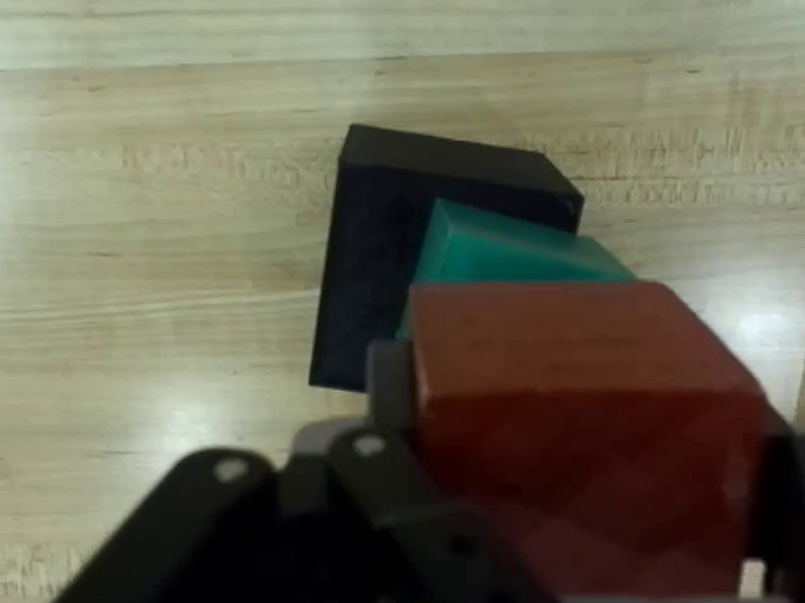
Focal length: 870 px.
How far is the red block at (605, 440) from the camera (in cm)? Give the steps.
Real size ≈ 5.2 cm
Edge pixels: (415, 440), (765, 440)
Size in pixels = 765 − 415 = 350 px
Distance from the camera = focal length × real size / size in pixels = 870 × 5.2 / 350 = 12.9 cm
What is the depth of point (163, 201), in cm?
30.5
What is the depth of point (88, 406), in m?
0.332
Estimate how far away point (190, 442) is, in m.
0.336
